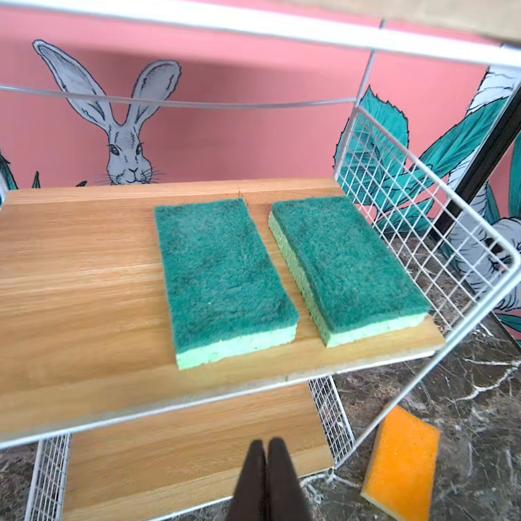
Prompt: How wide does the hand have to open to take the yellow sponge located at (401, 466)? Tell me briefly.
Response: Around 7.6 centimetres across.

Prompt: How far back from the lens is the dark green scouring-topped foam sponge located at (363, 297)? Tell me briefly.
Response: That's 19.7 centimetres.

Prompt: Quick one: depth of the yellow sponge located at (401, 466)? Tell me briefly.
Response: The yellow sponge located at (401, 466) sits about 38.4 centimetres away.

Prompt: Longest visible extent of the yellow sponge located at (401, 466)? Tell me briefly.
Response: It comes to about 11.4 centimetres.

